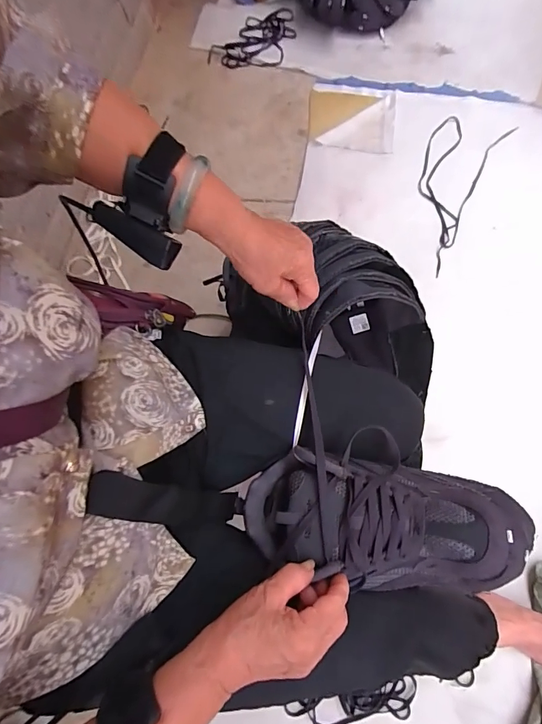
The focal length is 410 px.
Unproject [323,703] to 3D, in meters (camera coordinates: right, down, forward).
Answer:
(0.087, 0.553, 0.598)

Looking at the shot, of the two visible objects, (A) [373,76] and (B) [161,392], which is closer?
(B) [161,392]

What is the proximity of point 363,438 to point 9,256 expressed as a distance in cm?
29.6

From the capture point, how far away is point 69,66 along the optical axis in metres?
0.319

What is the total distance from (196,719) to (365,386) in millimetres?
312

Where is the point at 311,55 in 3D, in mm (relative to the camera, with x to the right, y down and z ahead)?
(134, -859, 1245)

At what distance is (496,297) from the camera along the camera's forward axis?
2.809 ft

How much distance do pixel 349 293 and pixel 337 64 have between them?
39.93 inches

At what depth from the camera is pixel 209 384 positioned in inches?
16.23

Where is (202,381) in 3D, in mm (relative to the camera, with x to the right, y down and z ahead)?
(-63, 24, 414)

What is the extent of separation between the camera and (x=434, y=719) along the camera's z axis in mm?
572

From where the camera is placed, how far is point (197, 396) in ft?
1.336

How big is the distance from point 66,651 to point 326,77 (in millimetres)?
1378

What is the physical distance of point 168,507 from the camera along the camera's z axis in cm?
34.4

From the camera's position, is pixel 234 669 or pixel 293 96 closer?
pixel 234 669

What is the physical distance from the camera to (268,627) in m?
0.278

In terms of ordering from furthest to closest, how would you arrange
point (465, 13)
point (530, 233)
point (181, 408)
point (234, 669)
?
point (465, 13) → point (530, 233) → point (181, 408) → point (234, 669)

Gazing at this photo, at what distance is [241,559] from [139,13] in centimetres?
147.8

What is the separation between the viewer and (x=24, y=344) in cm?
22.9

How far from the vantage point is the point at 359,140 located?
1.094m

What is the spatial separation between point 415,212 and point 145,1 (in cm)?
98.0

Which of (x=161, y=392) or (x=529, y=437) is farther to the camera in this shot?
(x=529, y=437)

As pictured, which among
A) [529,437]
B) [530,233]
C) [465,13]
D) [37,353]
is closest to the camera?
[37,353]
